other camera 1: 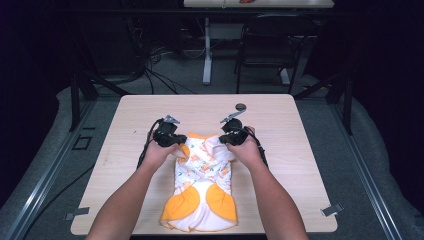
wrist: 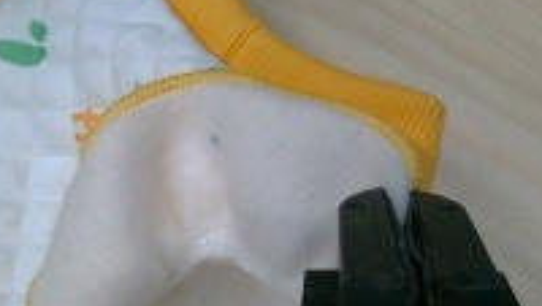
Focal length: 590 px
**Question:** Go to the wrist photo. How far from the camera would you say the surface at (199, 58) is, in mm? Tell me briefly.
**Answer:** The camera is 132 millimeters from the surface at (199, 58).

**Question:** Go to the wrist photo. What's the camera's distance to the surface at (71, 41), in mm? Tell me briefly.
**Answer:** Roughly 145 millimeters from the viewpoint.

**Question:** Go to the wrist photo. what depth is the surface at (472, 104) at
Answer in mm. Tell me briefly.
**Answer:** The camera is 170 millimeters from the surface at (472, 104).

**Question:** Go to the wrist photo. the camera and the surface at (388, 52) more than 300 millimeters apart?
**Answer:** No.

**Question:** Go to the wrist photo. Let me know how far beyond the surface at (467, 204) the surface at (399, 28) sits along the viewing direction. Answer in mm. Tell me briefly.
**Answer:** by 29 millimeters

